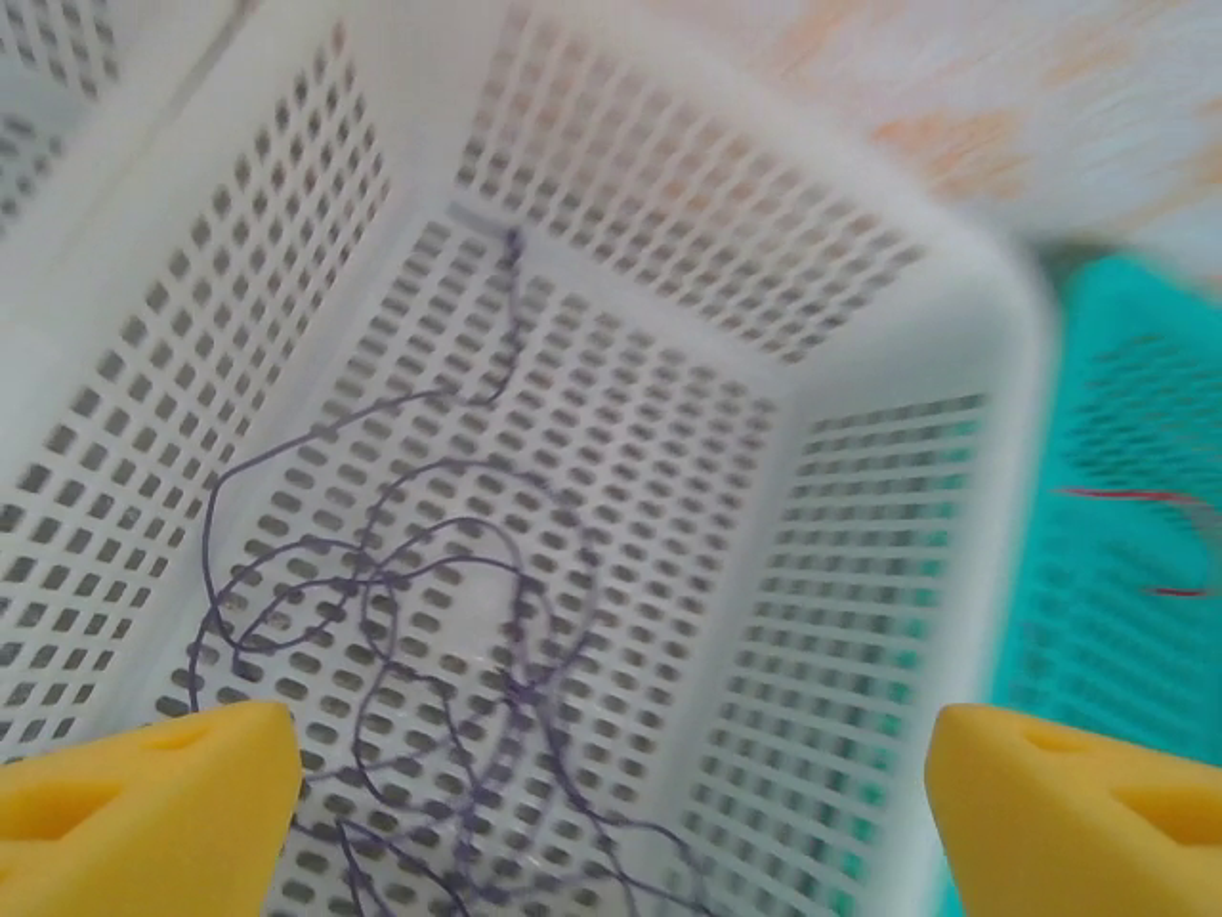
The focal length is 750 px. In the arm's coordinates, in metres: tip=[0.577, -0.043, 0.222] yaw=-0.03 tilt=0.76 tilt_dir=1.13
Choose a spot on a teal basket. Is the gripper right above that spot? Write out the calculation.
Teal basket: at (1110, 658)
Going straight down, the gripper lands at: (428, 673)
Offset right in the image ≈ 0.328 m
Offset up in the image ≈ 0.000 m
Image right, in the arm's axes = (cos(yaw), sin(yaw)) = (cos(-0.03), sin(-0.03)) = (1.000, -0.030)
Image up, in the arm's axes = (-sin(yaw), cos(yaw)) = (0.030, 1.000)
Move = offset right * image right + offset up * image up = 0.328 * (1.000, -0.030) + 0.000 * (0.030, 1.000) = (0.328, -0.010) m
Target = tip + move = (0.577, -0.043) + (0.328, -0.010) = (0.905, -0.053) m
Distance to move = sqrt(0.328^2 + (-0.010)^2) = 0.328 m
Lined up (within 0.02 m)? 0.328 >= 0.02, so no
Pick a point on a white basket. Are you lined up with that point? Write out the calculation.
White basket: at (778, 386)
Going straight down, the gripper lands at: (428, 673)
Offset right in the image ≈ 0.145 m
Offset up in the image ≈ 0.120 m
Image right, in the arm's axes = (cos(yaw), sin(yaw)) = (cos(-0.03), sin(-0.03)) = (1.000, -0.030)
Image up, in the arm's axes = (-sin(yaw), cos(yaw)) = (0.030, 1.000)
Move = offset right * image right + offset up * image up = 0.145 * (1.000, -0.030) + 0.120 * (0.030, 1.000) = (0.149, 0.116) m
Target = tip + move = (0.577, -0.043) + (0.149, 0.116) = (0.726, 0.073) m
Distance to move = sqrt(0.149^2 + 0.116^2) = 0.189 m
Lined up (within 0.02 m)? 0.189 >= 0.02, so no
